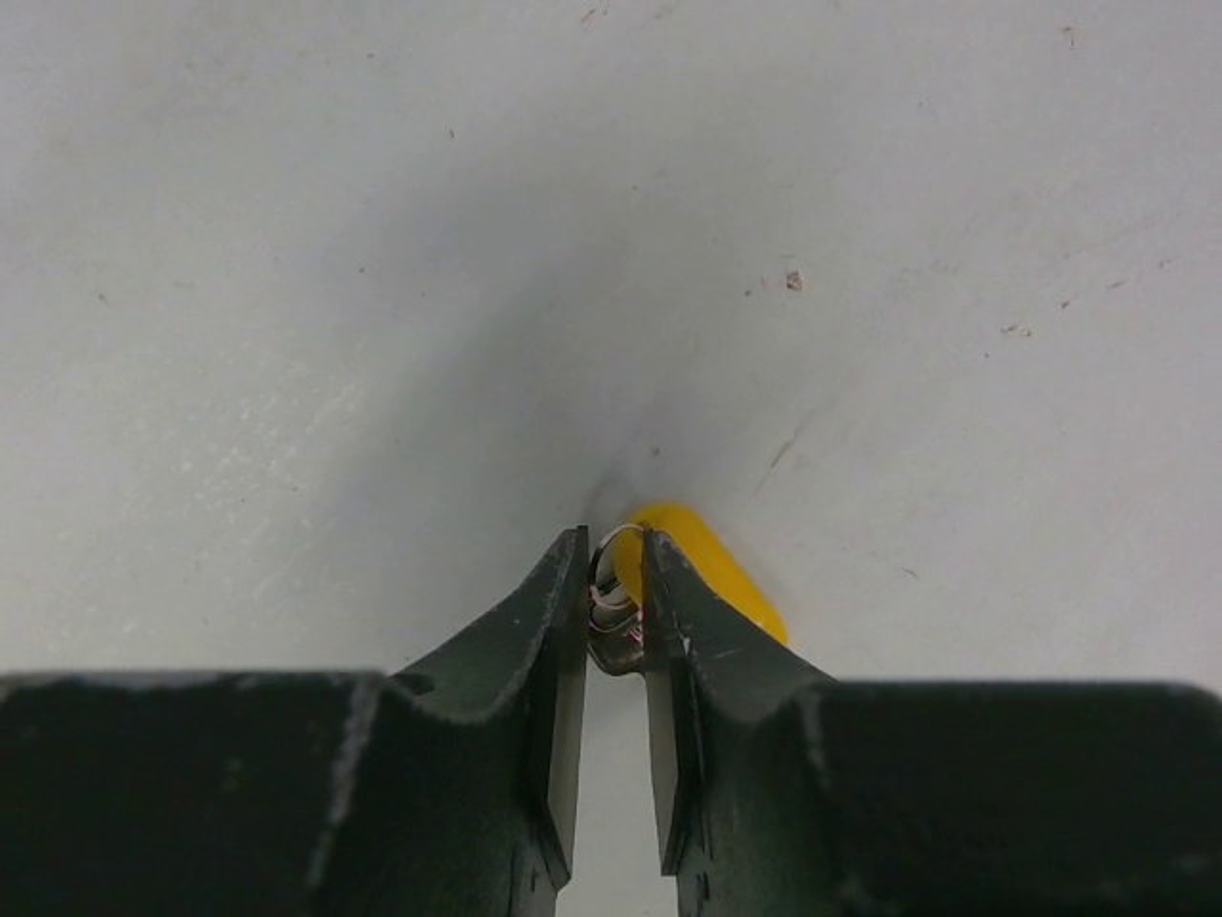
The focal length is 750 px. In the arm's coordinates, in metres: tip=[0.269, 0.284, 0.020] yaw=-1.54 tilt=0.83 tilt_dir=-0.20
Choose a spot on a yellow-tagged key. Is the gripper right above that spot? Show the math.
Yellow-tagged key: at (676, 520)
Where the gripper would land: (608, 543)
Error right in the image ≈ 0.015 m
Error up in the image ≈ 0.005 m
Image right, in the arm's axes = (cos(yaw), sin(yaw)) = (cos(-1.54), sin(-1.54)) = (0.031, -1.000)
Image up, in the arm's axes = (-sin(yaw), cos(yaw)) = (1.000, 0.031)
Move = error right × image right + error up × image up = 0.015 × (0.031, -1.000) + 0.005 × (1.000, 0.031) = (0.005, -0.015) m
New position = tip + move = (0.269, 0.284) + (0.005, -0.015) = (0.274, 0.269) m
Length of the move = √(0.005² + (-0.015)²) = 0.016 m
Lined up (within 0.02 m)? 0.016 < 0.02, so yes
